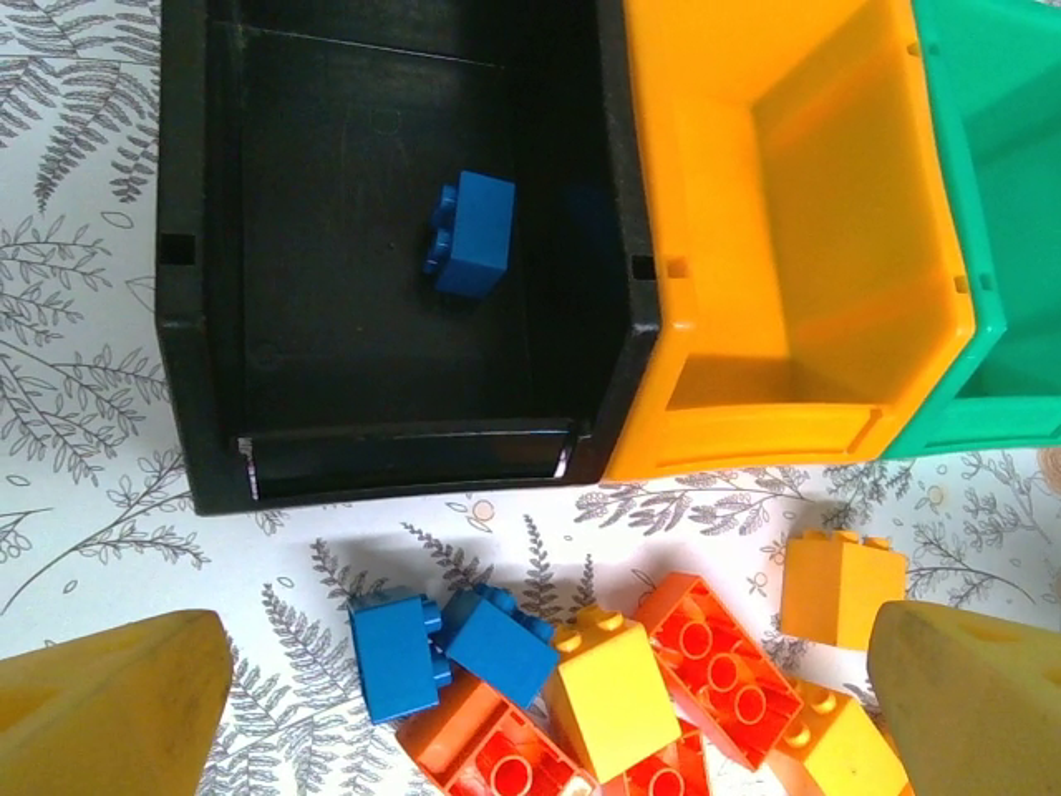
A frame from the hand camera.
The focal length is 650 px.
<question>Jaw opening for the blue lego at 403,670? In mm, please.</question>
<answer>around 22 mm</answer>
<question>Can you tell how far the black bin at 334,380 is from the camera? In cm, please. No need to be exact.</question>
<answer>around 22 cm</answer>
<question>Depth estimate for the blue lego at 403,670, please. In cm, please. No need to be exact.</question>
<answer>around 18 cm</answer>
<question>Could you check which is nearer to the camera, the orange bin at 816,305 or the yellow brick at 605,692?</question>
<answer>the yellow brick</answer>
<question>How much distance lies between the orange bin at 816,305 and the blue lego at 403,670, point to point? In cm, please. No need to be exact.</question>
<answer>around 21 cm</answer>
